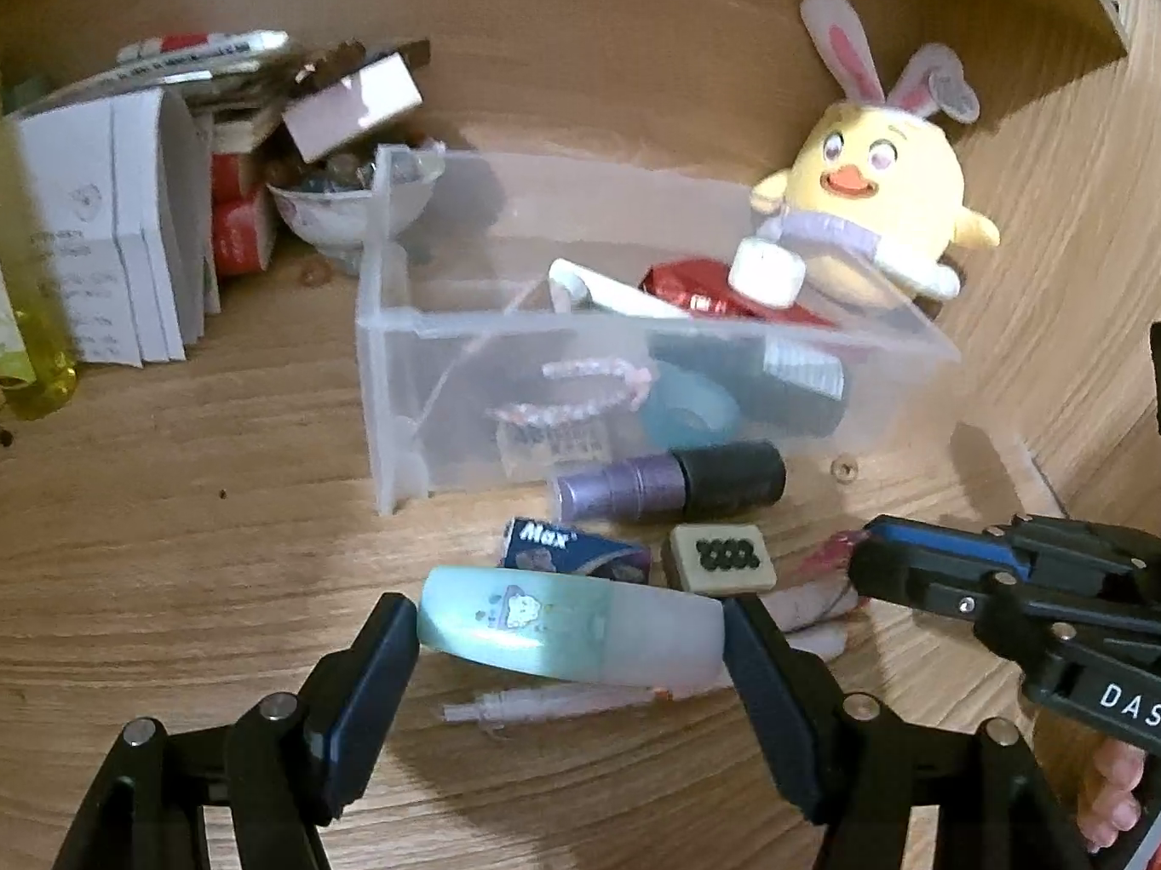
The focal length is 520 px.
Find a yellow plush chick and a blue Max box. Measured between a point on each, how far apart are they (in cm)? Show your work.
Yellow plush chick: at (870, 191), depth: about 29.5 cm
Blue Max box: at (572, 552), depth: about 16.7 cm
Offset across the image: about 31.4 cm
Depth offset = 29.5 - 16.7 = 12.8 cm
Total distance = sqrt(offset across the image^2 + depth offset^2) = sqrt(31.4^2 + 12.8^2) = 33.9 cm
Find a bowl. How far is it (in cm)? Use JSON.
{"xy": [351, 203], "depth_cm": 22.7}
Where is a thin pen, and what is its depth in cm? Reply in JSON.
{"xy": [555, 697], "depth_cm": 13.0}
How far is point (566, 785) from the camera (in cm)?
12.4
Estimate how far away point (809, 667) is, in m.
0.09
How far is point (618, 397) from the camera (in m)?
0.16
